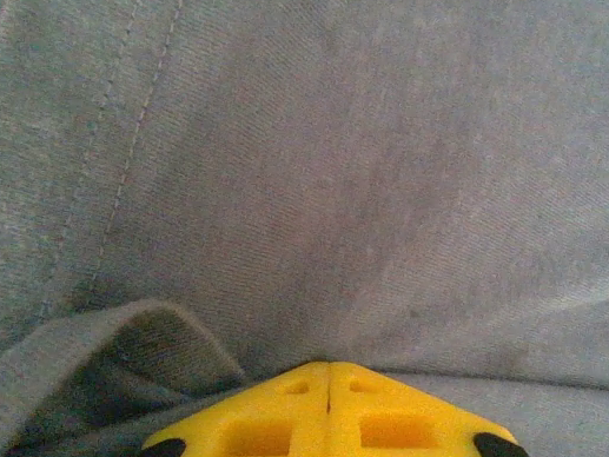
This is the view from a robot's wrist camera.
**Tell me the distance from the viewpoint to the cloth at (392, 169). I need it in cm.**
Around 9.4cm.

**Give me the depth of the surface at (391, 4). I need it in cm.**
9.0cm, roughly.

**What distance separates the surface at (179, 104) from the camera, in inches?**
Maybe 3.1in.

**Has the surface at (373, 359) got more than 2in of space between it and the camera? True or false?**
true

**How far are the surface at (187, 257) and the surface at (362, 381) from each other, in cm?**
Estimated: 3.8cm.

